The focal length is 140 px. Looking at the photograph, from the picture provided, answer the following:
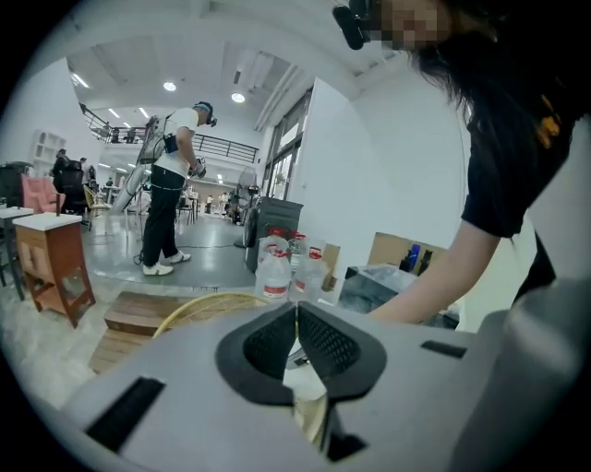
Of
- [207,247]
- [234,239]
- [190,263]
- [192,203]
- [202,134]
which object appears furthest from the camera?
[202,134]

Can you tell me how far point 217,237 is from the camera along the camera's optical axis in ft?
8.45

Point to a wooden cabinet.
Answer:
(55,253)

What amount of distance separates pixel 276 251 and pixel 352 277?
0.61 meters

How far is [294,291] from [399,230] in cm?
101.0

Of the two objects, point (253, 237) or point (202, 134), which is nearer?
point (253, 237)

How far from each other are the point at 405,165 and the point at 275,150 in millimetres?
5059

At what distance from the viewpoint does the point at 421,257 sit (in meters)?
0.72

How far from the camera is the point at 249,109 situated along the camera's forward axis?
4.85 m

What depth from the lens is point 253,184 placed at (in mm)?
2359

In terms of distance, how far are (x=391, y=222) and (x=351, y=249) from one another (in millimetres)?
447

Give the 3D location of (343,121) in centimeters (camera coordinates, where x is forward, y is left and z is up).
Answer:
(147.5, -60.6, 147.4)

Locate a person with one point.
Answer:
(174, 184)

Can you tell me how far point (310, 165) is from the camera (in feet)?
6.75

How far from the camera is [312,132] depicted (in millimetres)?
2098

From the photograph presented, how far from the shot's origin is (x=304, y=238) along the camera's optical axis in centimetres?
150.0

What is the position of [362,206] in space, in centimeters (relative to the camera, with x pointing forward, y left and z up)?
(121.8, -61.4, 25.5)

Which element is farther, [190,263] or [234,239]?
[234,239]

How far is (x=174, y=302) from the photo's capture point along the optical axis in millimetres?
820
